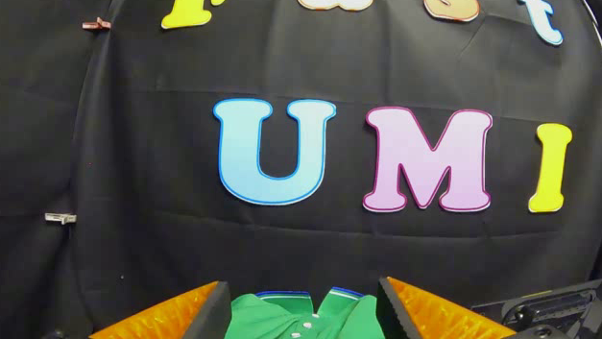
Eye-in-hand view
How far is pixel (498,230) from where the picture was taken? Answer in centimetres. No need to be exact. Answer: ~75 cm
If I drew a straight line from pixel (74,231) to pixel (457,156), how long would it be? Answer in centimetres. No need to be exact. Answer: ~119 cm
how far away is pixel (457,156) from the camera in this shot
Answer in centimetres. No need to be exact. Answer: ~77 cm
